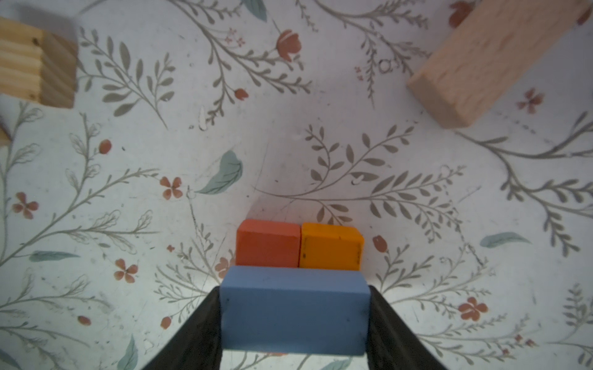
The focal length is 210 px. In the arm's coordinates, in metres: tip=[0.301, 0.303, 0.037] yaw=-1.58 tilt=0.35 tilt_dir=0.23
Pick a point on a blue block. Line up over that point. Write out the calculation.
Blue block: at (289, 310)
Spot straight below the gripper: (292, 298)
Offset right in the image ~ -0.001 m
Offset up in the image ~ 0.004 m
Image right, in the arm's axes = (cos(yaw), sin(yaw)) = (cos(-1.58), sin(-1.58)) = (-0.009, -1.000)
Image up, in the arm's axes = (-sin(yaw), cos(yaw)) = (1.000, -0.009)
Move = offset right * image right + offset up * image up = -0.001 * (-0.009, -1.000) + 0.004 * (1.000, -0.009) = (0.004, 0.001) m
Target = tip + move = (0.301, 0.303) + (0.004, 0.001) = (0.305, 0.304) m
Distance to move = sqrt(0.004**2 + 0.001**2) = 0.004 m
Lined up to begin with (within 0.02 m)? 0.004 < 0.02, so yes
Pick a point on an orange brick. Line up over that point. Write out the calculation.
Orange brick: at (268, 240)
Spot straight below the gripper: (292, 298)
Offset right in the image ~ -0.011 m
Offset up in the image ~ 0.025 m
Image right, in the arm's axes = (cos(yaw), sin(yaw)) = (cos(-1.58), sin(-1.58)) = (-0.009, -1.000)
Image up, in the arm's axes = (-sin(yaw), cos(yaw)) = (1.000, -0.009)
Move = offset right * image right + offset up * image up = -0.011 * (-0.009, -1.000) + 0.025 * (1.000, -0.009) = (0.025, 0.011) m
Target = tip + move = (0.301, 0.303) + (0.025, 0.011) = (0.326, 0.314) m
Distance to move = sqrt(0.025**2 + 0.011**2) = 0.027 m
Lined up to begin with (within 0.02 m)? 0.027 >= 0.02, so no
